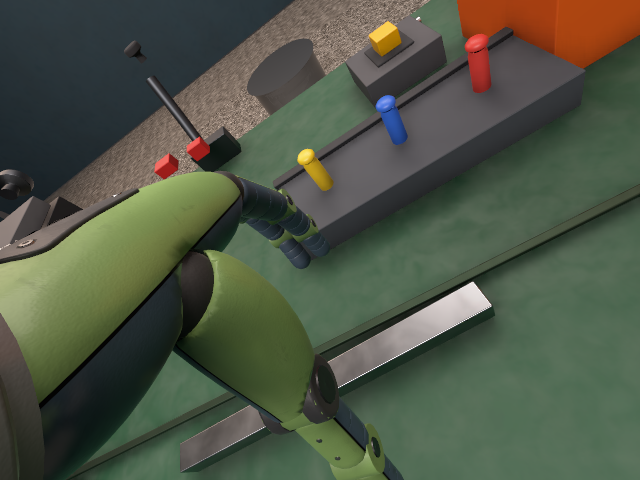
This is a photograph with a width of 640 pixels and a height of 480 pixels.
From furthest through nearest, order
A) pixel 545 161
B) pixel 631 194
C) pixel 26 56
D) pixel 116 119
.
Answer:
pixel 116 119 → pixel 26 56 → pixel 545 161 → pixel 631 194

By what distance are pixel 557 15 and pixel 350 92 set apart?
36.1 cm

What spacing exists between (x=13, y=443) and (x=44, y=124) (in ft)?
17.834

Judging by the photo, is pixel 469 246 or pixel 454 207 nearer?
pixel 469 246

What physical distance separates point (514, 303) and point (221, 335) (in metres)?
0.332

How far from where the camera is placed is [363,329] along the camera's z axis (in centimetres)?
37.4

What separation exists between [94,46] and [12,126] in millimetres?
1514

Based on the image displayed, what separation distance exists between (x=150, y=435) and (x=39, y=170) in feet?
18.008

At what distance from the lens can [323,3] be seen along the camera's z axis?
3260mm

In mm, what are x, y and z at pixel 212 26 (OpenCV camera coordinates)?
(-1249, -2480, 3730)

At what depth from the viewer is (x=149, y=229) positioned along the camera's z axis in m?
0.073

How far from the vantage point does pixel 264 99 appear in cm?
191.0

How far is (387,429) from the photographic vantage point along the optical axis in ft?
1.060

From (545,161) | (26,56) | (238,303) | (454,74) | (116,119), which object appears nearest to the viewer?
(238,303)

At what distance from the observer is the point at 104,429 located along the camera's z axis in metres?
0.055

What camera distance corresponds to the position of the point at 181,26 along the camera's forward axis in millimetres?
3655

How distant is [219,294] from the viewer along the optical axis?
0.078 m

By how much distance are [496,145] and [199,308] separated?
1.433ft

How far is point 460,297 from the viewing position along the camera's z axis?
323mm

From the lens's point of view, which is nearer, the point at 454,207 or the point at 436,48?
the point at 454,207

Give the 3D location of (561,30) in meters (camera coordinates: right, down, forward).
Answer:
(0.278, -0.241, 0.370)

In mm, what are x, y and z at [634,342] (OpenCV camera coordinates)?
(261, 85, 267)

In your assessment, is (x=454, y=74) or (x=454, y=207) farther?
(x=454, y=74)
